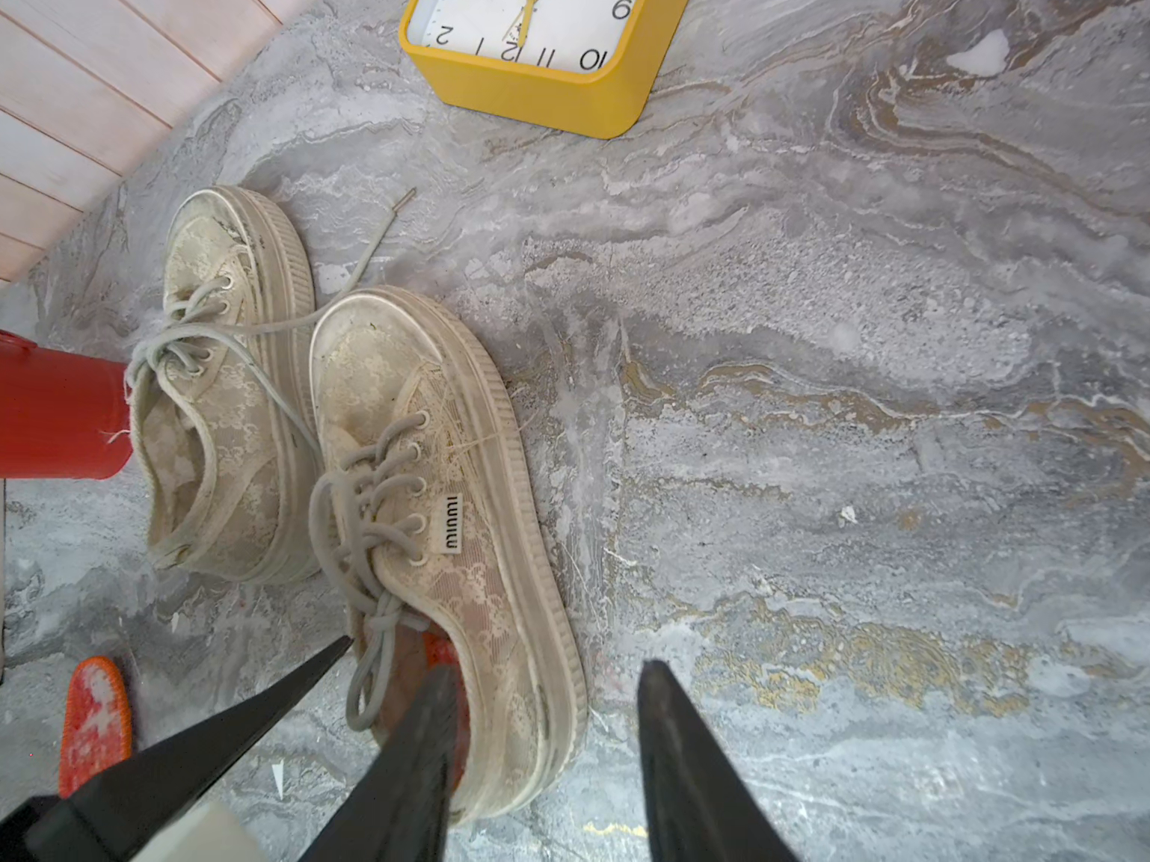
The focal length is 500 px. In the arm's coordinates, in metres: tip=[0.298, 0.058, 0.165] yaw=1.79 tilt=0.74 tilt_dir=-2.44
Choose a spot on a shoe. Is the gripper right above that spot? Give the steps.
Shoe: pixel (438, 561)
Going straight down, the gripper lands at: (683, 582)
Gap right in the image ≈ -0.096 m
Gap up in the image ≈ 0.010 m
Image right, in the arm's axes = (cos(yaw), sin(yaw)) = (cos(1.79), sin(1.79)) = (-0.217, 0.976)
Image up, in the arm's axes = (-sin(yaw), cos(yaw)) = (-0.976, -0.217)
Move = gap right × image right + gap up × image up = -0.096 × (-0.217, 0.976) + 0.010 × (-0.976, -0.217) = (0.011, -0.096) m
Goal = tip + move = (0.298, 0.058) + (0.011, -0.096) = (0.309, -0.038) m
Distance to move = √(0.011² + (-0.096)²) = 0.097 m
Lined up (within 0.02 m)? 0.097 ≥ 0.02, so no
